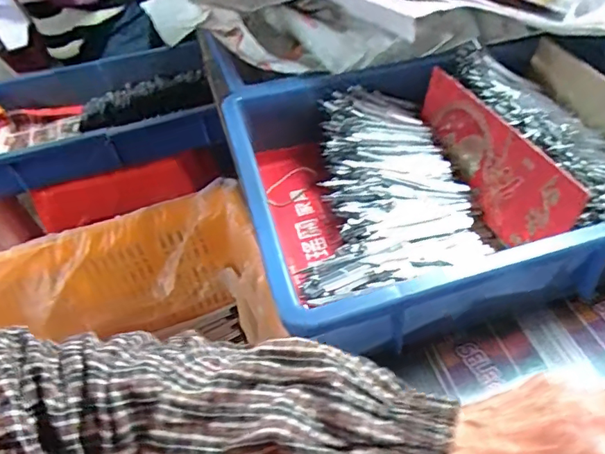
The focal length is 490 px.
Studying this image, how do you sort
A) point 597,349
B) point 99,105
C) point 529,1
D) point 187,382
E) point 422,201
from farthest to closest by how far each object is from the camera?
1. point 99,105
2. point 529,1
3. point 422,201
4. point 597,349
5. point 187,382

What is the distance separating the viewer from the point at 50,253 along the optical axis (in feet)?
2.22

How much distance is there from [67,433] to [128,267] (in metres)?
0.51

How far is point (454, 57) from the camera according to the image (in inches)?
19.55

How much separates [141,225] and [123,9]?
2.270 feet

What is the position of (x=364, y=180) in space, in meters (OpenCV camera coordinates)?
(0.055, -0.038, 0.428)

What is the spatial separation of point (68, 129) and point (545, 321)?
3.047 feet

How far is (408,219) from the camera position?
0.41 m

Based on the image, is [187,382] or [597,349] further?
[597,349]

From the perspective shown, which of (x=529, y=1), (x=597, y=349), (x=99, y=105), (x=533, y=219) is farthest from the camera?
(x=99, y=105)

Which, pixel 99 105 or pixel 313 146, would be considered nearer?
pixel 313 146

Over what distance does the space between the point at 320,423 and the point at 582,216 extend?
9.49 inches

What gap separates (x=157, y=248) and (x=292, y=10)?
379mm

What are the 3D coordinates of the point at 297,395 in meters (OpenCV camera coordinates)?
(-0.002, 0.081, 0.229)

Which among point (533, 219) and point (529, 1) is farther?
point (529, 1)

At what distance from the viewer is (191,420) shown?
0.760ft

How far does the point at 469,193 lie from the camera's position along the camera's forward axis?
42.5 centimetres

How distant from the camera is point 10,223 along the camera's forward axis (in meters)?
0.96

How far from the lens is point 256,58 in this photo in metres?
0.51

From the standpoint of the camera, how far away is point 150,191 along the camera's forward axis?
3.062ft

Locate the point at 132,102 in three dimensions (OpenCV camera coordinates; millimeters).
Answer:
(-318, -229, 1036)

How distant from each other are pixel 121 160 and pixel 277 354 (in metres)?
0.71

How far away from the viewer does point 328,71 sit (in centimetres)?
50.8
